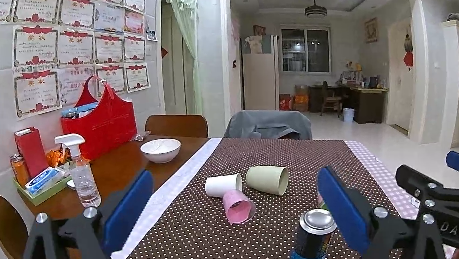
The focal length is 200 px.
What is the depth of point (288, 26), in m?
4.756
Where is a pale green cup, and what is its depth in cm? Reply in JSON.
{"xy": [267, 179], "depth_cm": 50.5}
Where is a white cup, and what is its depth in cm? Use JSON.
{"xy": [217, 186], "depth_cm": 49.8}
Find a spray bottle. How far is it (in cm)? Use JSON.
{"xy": [81, 174], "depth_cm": 41.3}
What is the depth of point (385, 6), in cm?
283.1
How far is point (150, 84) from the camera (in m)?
1.557
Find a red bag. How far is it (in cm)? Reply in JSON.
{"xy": [110, 126], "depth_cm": 85.2}
